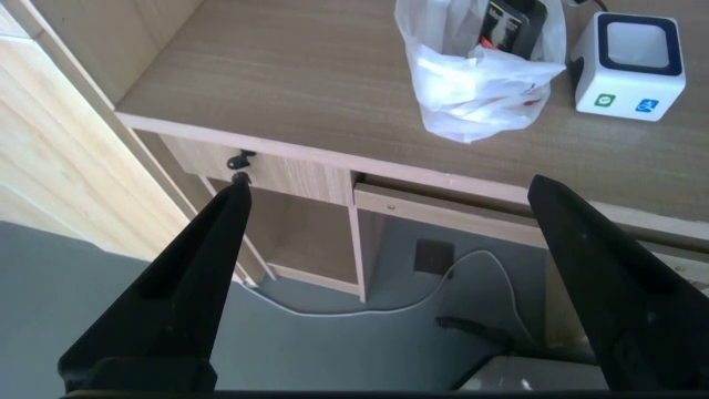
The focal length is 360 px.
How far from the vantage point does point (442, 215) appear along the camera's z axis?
0.531 m

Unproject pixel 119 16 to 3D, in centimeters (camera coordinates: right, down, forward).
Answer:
(-30.6, -25.3, 46.9)

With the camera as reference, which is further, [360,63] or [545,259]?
[545,259]

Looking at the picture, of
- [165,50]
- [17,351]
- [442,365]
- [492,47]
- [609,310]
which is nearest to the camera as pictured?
[609,310]

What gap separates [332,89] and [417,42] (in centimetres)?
13.7

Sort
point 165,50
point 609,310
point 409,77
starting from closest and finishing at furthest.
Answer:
point 609,310 → point 409,77 → point 165,50

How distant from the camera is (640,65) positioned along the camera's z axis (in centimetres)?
41.1

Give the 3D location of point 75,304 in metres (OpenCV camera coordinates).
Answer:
(-0.899, 0.311, 1.168)

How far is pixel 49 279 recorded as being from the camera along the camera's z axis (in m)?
1.215

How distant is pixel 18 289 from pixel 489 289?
1527 millimetres

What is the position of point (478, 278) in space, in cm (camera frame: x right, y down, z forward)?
(37.9, 21.4, 109.4)

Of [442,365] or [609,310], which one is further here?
[442,365]

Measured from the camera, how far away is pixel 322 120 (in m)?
0.463

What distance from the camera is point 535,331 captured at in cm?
100.5

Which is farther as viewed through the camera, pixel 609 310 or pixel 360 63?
pixel 360 63

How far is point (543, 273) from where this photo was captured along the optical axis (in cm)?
109.2

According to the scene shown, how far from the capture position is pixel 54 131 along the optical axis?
1.782 feet

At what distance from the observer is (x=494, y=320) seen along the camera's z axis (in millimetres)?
1027

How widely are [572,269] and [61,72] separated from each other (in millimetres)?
546

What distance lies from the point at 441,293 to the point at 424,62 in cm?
83.0

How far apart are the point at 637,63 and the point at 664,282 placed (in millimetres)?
458

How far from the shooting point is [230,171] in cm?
56.8

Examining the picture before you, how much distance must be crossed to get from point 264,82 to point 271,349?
0.788m
